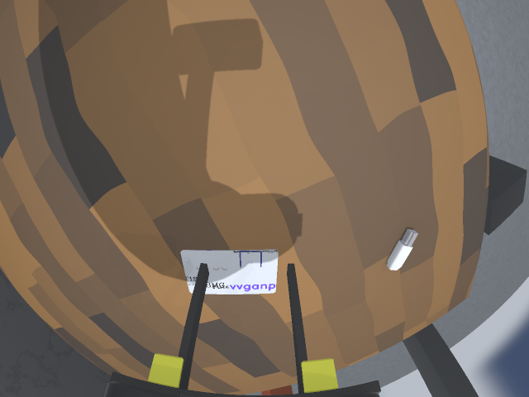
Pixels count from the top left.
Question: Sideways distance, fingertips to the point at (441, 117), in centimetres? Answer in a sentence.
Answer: Relative to the jaws, the side-to-side position of the point at (441, 117) is 17.5 centimetres to the right.

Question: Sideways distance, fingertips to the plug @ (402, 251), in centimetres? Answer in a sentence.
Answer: Relative to the jaws, the side-to-side position of the plug @ (402, 251) is 14.8 centimetres to the right.

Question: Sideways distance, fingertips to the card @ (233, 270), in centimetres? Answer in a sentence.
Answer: Relative to the jaws, the side-to-side position of the card @ (233, 270) is 1.7 centimetres to the left.

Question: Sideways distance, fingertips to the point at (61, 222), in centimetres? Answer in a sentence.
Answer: Relative to the jaws, the side-to-side position of the point at (61, 222) is 19.7 centimetres to the left.

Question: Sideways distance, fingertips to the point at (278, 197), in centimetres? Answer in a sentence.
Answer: Relative to the jaws, the side-to-side position of the point at (278, 197) is 2.2 centimetres to the right.

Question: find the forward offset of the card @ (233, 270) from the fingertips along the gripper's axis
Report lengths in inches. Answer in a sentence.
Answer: The forward offset of the card @ (233, 270) from the gripper's fingertips along the gripper's axis is 1.7 inches.

